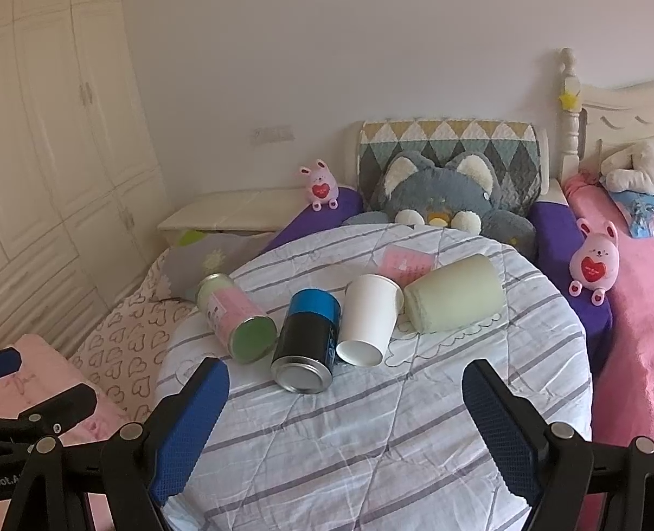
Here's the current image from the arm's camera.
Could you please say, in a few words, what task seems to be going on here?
Picking up or arranging cups and cans
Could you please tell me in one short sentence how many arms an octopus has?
An octopus has eight arms.
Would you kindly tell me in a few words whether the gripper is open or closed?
The gripper is open
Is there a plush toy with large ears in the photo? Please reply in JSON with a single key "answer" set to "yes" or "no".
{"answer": "yes"}
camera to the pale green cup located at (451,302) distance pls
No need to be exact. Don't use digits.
three hundred fifty-five millimetres
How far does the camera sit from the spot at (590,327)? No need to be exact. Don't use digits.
four hundred ninety-eight millimetres
